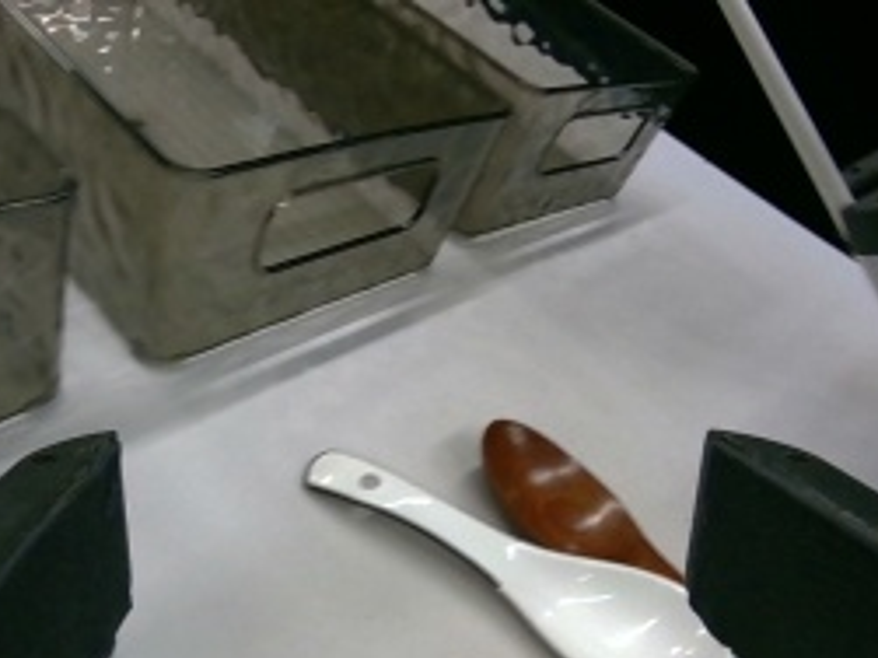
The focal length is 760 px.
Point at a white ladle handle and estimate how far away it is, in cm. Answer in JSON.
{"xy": [348, 477], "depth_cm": 23.6}
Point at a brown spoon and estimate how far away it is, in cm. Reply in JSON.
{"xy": [568, 516], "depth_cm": 24.3}
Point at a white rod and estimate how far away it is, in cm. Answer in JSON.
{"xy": [816, 159], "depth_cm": 24.4}
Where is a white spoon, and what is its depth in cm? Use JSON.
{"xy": [610, 614], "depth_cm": 22.8}
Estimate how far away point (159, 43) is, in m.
0.399
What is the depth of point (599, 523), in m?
0.246
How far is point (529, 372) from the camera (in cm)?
31.3
